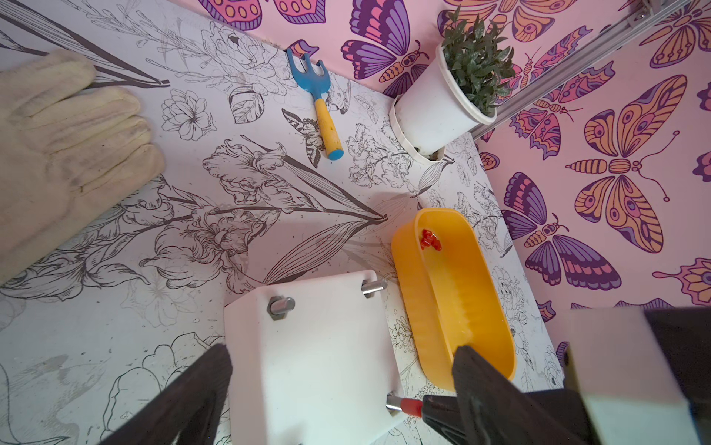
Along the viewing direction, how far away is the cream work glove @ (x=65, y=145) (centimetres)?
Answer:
21.1 centimetres.
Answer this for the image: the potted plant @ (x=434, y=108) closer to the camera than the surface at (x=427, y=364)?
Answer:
No.
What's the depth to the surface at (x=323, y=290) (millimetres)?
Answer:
The surface at (x=323, y=290) sits about 187 millimetres away.
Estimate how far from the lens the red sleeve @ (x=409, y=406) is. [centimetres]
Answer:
Depth: 17.4 centimetres.
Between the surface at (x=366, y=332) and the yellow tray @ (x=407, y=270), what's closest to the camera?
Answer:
It looks like the surface at (x=366, y=332) is nearer.
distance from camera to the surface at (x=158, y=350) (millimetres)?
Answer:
Maybe 206 millimetres.
